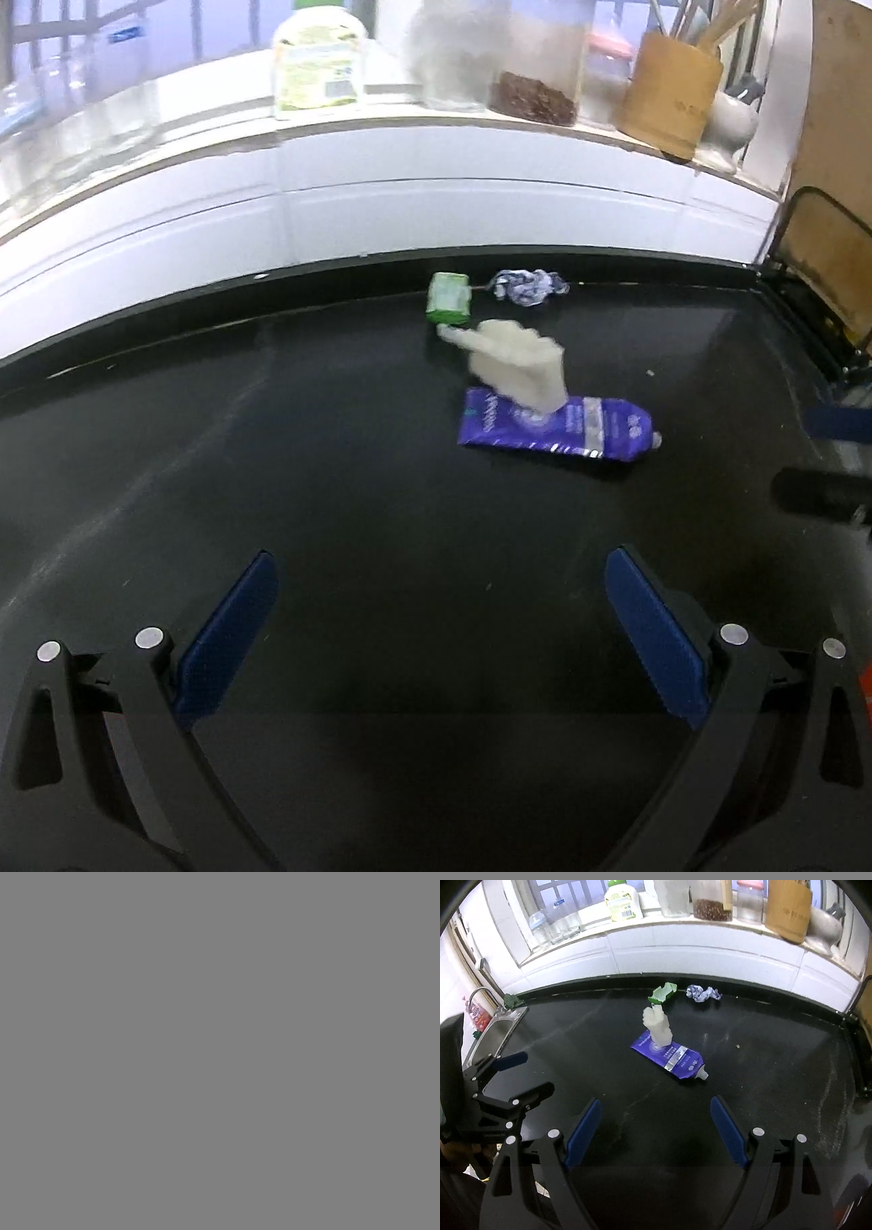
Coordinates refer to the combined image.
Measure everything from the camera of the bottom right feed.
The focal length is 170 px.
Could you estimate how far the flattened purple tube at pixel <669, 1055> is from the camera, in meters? ~0.268 meters
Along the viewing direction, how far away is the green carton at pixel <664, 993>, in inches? ~13.5 inches
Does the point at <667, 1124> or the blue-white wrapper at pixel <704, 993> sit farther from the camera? the blue-white wrapper at pixel <704, 993>
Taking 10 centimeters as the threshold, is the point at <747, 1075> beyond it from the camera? yes
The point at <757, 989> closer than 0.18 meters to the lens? no
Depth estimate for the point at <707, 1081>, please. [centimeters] ~25.5 centimeters
